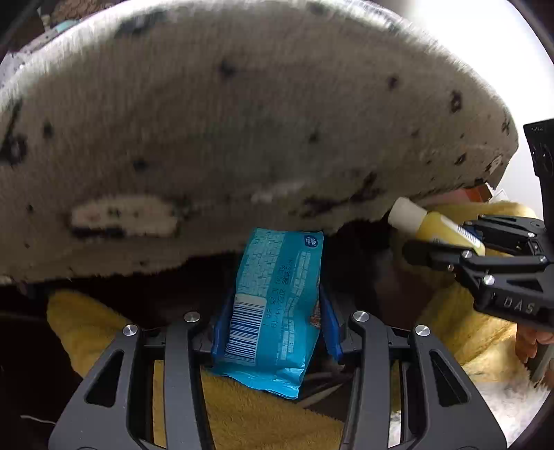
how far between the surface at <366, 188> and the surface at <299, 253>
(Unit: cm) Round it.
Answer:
12 centimetres.
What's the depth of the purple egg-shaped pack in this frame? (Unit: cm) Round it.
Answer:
Not in the image.
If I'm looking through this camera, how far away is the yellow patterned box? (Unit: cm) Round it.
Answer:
Yellow patterned box not visible.
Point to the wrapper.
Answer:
<274, 305>
